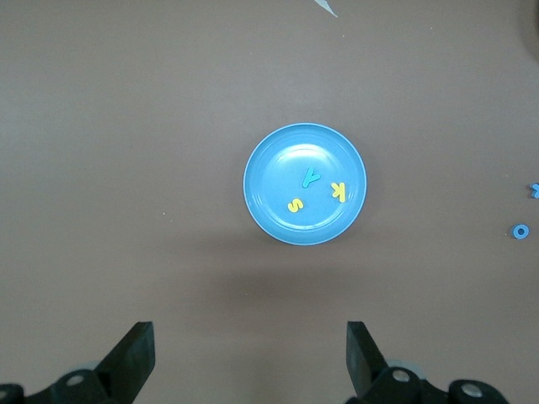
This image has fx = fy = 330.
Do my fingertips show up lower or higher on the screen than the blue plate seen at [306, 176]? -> In the 2D image, the fingertips appear lower than the blue plate seen at [306, 176].
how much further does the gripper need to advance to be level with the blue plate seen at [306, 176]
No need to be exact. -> For the fingertips to be even with the blue plate, the arm must advance 38 centimetres.
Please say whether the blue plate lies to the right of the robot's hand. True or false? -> True
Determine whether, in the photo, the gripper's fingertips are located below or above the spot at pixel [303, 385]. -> In the photo, the gripper's fingertips are above the spot at pixel [303, 385].
